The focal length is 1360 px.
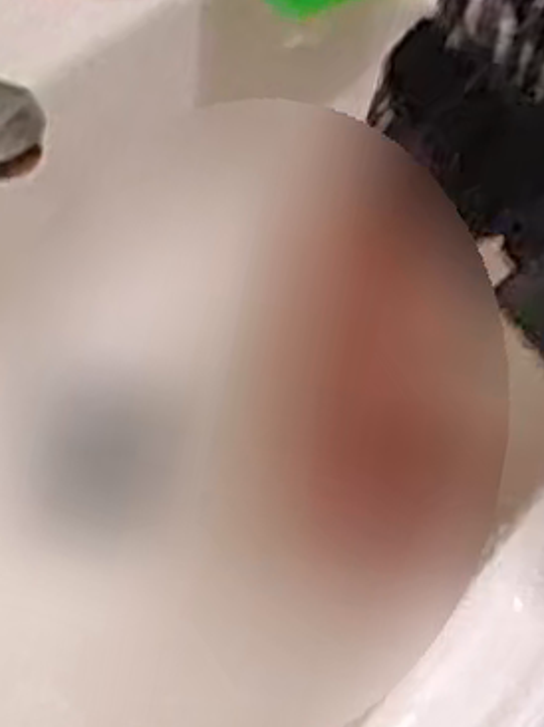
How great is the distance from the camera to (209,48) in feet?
1.735

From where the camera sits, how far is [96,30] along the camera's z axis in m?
0.518

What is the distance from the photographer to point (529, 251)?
37.8 cm

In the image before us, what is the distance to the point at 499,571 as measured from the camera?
0.379 meters

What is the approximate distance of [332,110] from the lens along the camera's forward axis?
540mm

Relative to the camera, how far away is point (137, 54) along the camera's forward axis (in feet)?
1.715

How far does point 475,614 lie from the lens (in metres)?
0.374

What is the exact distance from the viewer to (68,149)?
1.694 ft
